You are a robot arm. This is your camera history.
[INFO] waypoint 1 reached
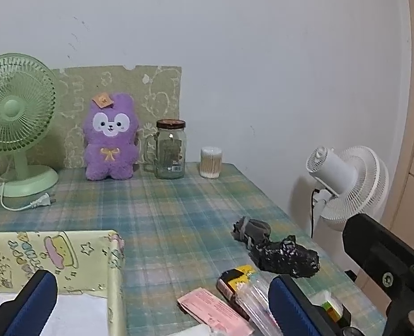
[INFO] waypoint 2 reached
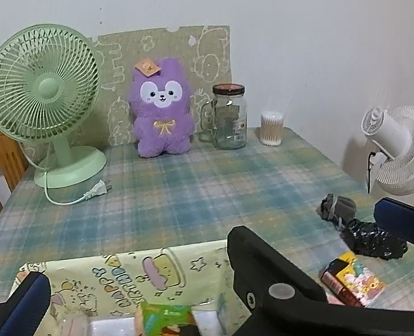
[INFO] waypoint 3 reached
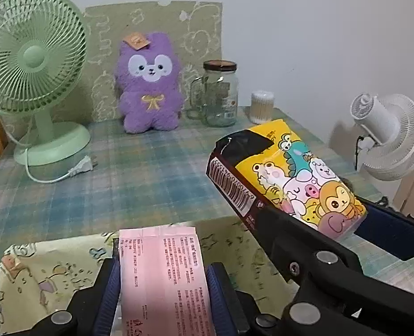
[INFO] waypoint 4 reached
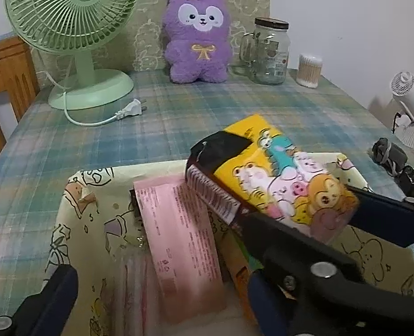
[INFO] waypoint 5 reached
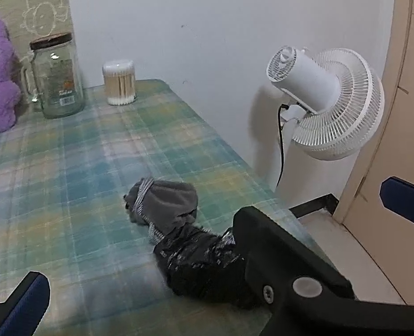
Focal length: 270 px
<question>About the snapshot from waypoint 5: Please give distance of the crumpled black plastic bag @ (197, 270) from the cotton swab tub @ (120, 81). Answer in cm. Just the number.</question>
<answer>37</answer>
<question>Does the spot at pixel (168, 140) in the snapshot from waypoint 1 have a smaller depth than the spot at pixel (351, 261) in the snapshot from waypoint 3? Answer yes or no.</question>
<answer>No</answer>
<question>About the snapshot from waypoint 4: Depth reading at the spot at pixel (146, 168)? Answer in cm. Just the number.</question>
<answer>16</answer>
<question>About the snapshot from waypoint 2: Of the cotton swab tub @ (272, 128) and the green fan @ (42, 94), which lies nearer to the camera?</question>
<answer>green fan</answer>
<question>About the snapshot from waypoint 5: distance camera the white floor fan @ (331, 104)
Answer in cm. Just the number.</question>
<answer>57</answer>
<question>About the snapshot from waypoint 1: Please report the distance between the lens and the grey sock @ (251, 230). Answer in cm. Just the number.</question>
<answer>43</answer>
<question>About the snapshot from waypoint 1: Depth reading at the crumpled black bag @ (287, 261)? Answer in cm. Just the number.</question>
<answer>37</answer>
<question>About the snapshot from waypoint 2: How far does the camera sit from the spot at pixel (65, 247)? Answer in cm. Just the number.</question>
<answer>35</answer>
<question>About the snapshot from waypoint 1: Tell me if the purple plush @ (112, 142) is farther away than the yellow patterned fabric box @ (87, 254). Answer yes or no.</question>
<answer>Yes</answer>
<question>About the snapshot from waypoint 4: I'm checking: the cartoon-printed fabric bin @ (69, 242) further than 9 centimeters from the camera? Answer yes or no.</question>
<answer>Yes</answer>
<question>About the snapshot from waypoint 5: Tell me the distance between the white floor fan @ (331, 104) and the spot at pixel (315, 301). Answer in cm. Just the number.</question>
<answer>60</answer>
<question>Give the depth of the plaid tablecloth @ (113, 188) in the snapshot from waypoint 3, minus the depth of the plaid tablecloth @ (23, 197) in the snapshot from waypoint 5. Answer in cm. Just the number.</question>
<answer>14</answer>
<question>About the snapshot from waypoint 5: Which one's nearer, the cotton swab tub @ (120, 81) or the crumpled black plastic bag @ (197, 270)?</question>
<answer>crumpled black plastic bag</answer>
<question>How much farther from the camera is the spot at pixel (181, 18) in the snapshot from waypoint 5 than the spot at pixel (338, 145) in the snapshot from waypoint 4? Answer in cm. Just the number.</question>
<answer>13</answer>
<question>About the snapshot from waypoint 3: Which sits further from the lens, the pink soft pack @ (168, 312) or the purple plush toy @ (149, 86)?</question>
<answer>purple plush toy</answer>
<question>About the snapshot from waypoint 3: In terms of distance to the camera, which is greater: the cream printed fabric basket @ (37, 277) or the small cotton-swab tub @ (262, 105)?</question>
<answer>small cotton-swab tub</answer>
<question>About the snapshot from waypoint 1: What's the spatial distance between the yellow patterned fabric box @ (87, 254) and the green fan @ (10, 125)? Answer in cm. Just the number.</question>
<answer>36</answer>
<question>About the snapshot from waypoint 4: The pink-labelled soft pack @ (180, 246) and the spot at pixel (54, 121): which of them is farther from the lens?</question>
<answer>spot at pixel (54, 121)</answer>
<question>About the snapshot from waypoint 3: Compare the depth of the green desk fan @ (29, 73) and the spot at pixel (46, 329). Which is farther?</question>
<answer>green desk fan @ (29, 73)</answer>
